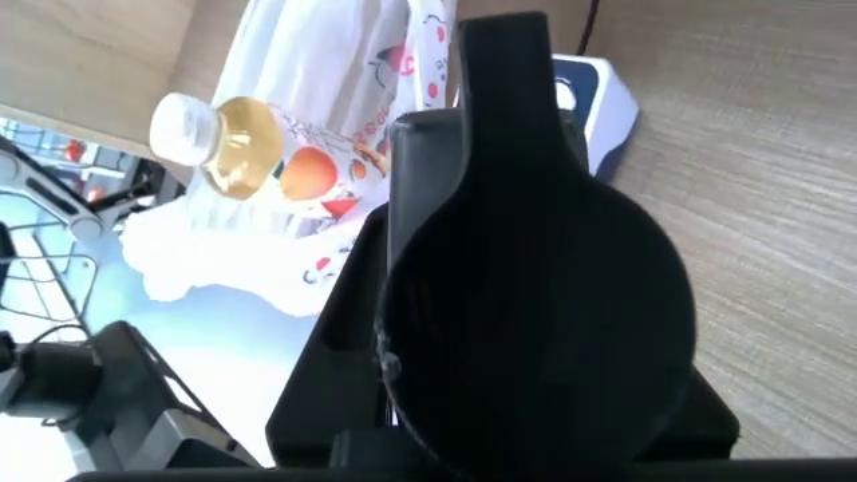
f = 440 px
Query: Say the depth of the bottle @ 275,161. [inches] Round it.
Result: 11 in
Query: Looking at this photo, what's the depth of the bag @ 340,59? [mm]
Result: 406 mm
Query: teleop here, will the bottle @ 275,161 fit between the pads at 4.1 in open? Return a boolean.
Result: true
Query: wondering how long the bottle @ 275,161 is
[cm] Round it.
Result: 14 cm
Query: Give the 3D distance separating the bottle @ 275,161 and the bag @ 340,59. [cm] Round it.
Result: 17 cm
